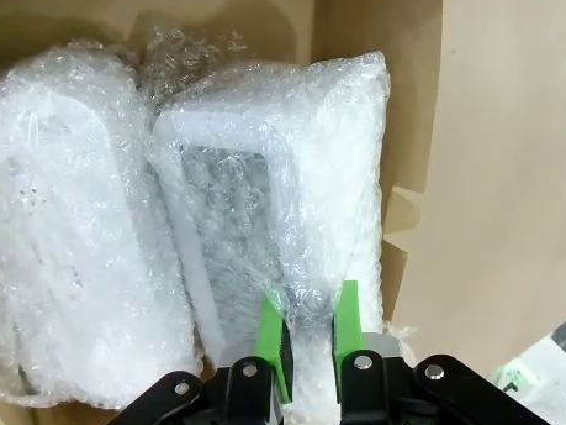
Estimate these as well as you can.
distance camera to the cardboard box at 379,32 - 18 cm.
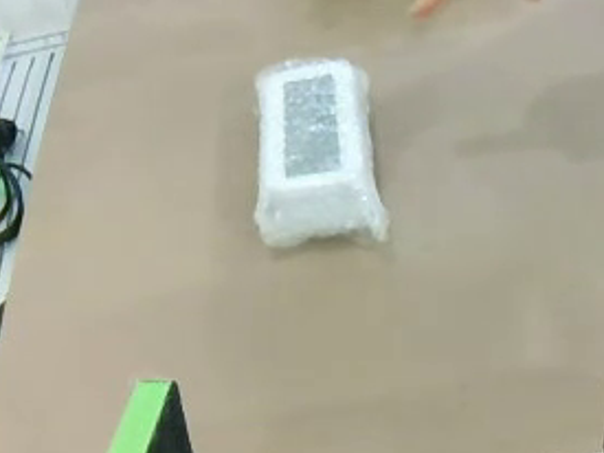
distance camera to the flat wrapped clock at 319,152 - 57 cm.
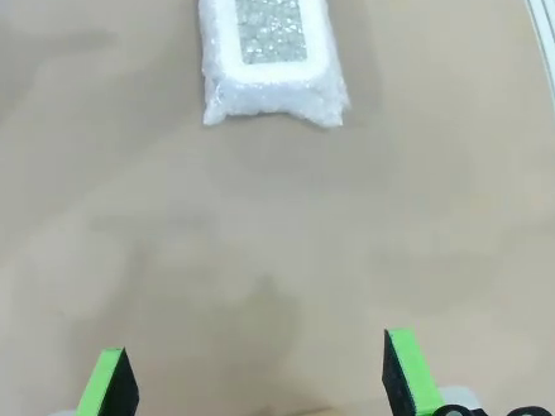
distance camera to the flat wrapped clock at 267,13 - 27 cm.
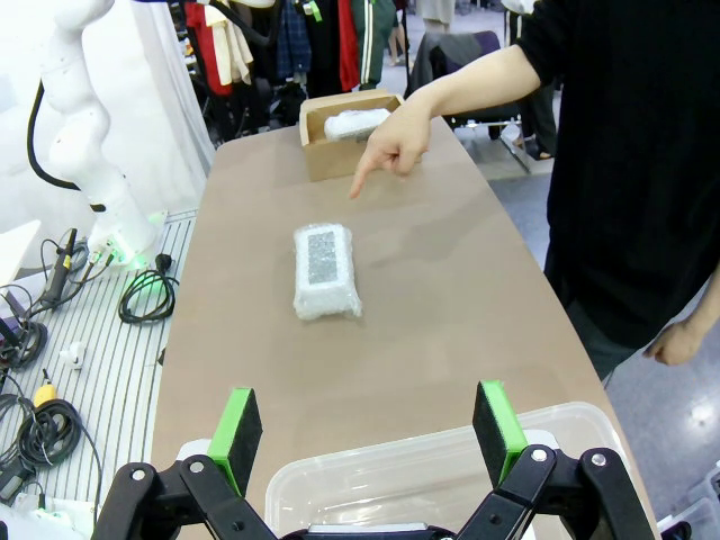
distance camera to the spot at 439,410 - 47 cm.
